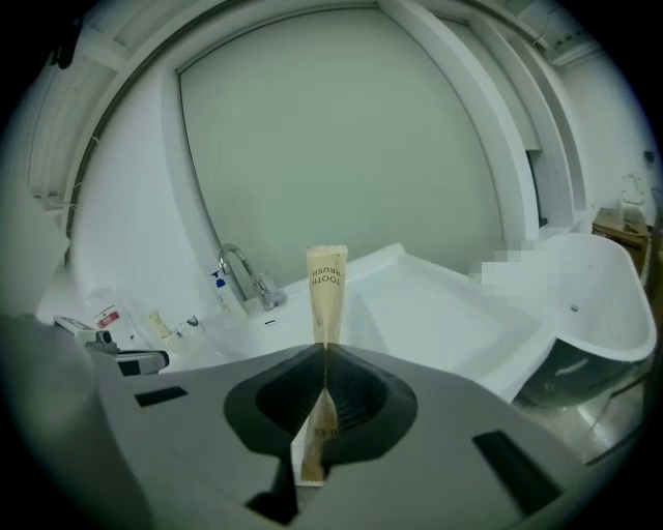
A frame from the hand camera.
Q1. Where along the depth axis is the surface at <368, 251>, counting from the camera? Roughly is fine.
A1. 67 centimeters

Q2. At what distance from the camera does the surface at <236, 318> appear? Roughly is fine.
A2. 48 centimeters

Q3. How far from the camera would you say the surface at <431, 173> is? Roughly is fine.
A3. 58 centimeters

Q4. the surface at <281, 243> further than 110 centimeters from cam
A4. nope

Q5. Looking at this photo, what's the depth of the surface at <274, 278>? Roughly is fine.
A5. 70 centimeters

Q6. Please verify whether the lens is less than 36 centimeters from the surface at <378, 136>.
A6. nope

